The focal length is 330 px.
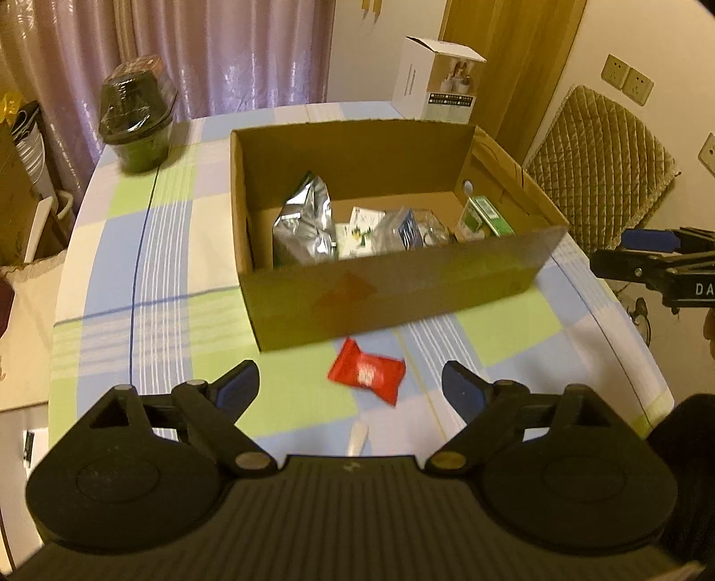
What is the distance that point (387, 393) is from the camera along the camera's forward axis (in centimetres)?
29.9

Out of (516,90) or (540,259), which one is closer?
(540,259)

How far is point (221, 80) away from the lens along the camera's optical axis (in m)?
1.002

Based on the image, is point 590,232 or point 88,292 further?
point 590,232

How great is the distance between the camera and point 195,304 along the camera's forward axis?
1.104 ft

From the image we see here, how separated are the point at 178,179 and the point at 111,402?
46.7 centimetres

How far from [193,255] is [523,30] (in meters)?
1.024

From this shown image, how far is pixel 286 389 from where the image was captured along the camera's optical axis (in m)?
0.300

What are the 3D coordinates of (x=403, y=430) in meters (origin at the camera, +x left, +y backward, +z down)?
(-0.043, -0.288, 0.129)

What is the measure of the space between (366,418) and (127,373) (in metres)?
0.249

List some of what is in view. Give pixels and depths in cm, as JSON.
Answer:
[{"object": "red wrapped sweet", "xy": [367, 376], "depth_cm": 30.4}, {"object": "crumpled silver foil bag", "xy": [304, 228], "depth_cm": 34.2}, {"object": "cardboard box", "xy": [393, 286], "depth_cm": 28.6}, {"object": "dark wrapped tub", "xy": [136, 119], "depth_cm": 34.9}, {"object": "green box", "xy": [485, 217], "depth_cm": 38.9}, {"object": "white product carton", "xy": [436, 81], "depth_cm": 52.4}]

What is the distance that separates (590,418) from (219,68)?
1.370 m

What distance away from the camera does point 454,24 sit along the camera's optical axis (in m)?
0.603

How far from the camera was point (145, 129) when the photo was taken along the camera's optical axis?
367 mm

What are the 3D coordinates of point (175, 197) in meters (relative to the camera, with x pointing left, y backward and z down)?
(0.264, -0.421, -0.137)

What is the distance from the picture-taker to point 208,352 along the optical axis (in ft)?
1.010

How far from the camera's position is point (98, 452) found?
0.051 meters
